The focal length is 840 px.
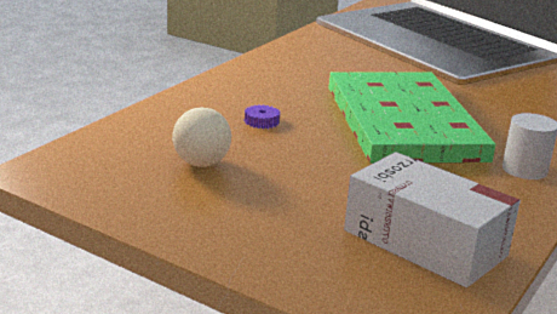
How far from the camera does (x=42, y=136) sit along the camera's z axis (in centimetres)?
238.6

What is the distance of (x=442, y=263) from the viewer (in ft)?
2.491

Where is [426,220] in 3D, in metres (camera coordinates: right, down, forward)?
(0.130, 0.056, 0.756)

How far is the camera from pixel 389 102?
1.070 meters

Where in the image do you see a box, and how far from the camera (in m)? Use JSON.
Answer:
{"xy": [408, 118], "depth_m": 1.027}

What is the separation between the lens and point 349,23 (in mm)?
1413

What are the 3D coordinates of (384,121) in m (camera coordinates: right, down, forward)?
(0.125, -0.042, 1.013)

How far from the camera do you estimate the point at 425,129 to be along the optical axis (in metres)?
1.000

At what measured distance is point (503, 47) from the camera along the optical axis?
1.333m

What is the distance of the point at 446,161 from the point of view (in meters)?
0.976

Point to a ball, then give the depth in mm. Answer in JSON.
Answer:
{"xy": [201, 137], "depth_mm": 889}

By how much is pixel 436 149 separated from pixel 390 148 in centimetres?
5.3

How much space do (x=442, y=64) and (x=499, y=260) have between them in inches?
20.28

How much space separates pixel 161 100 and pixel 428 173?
421mm

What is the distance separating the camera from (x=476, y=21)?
1.449 metres
